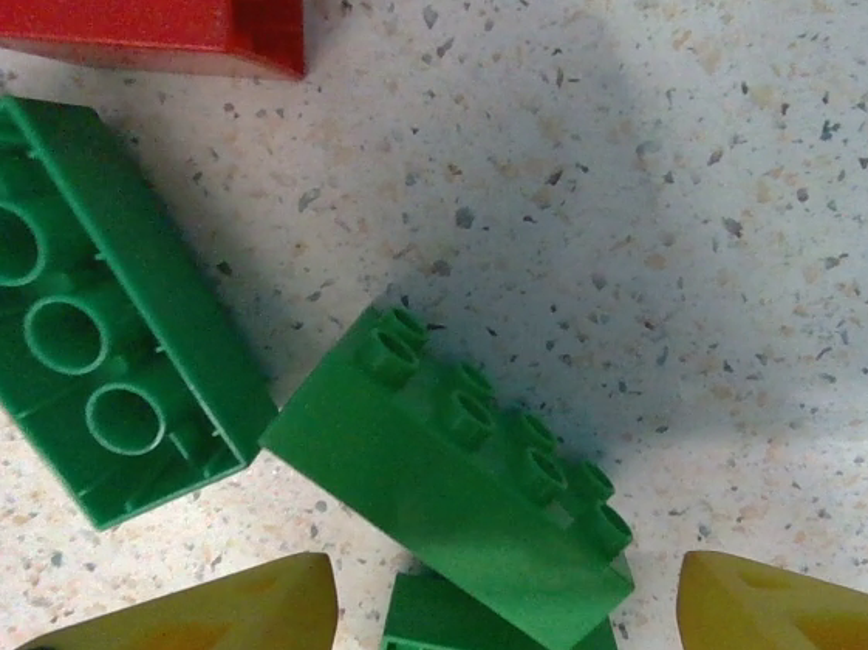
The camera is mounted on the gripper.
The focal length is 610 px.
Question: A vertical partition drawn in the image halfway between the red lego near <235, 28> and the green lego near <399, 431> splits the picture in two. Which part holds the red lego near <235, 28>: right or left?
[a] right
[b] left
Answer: b

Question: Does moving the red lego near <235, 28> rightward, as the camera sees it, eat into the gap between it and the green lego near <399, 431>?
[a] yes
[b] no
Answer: a

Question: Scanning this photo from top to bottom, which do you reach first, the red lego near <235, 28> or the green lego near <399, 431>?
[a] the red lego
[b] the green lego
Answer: a

